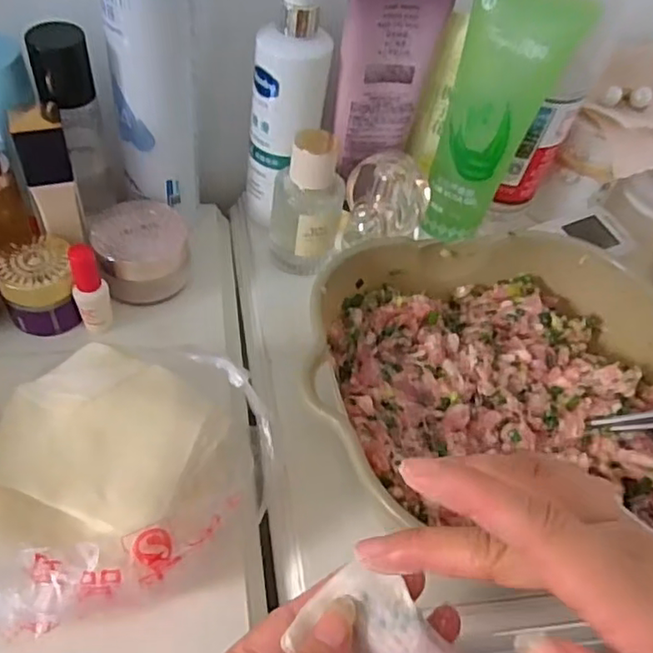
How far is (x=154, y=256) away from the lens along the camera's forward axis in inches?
17.51

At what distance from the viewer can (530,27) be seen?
0.417 m

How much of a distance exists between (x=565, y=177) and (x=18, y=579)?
19.79 inches

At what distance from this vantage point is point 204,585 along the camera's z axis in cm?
30.0

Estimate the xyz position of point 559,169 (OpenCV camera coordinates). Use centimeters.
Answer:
(19.0, -12.7, 54.8)

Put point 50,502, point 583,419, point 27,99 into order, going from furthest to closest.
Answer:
point 27,99, point 583,419, point 50,502

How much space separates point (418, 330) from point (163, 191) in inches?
8.62

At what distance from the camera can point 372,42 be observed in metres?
0.441

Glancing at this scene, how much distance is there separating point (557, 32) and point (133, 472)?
363mm

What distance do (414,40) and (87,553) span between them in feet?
1.261

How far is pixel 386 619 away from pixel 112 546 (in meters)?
0.136

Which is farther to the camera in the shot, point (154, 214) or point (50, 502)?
point (154, 214)

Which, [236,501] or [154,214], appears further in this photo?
[154,214]

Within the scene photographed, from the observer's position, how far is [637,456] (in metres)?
0.348

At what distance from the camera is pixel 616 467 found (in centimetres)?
35.4

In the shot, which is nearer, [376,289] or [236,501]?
[236,501]

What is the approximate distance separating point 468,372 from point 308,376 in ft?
0.373

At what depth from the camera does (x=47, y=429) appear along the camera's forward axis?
0.307 meters

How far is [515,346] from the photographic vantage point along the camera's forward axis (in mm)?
401

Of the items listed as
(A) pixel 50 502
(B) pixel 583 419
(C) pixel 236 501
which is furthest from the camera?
(B) pixel 583 419

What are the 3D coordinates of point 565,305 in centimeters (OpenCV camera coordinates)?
(16.5, -1.3, 45.2)

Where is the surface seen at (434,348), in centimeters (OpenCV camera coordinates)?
(6.6, 1.5, 39.1)

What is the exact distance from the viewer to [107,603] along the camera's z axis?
0.278m
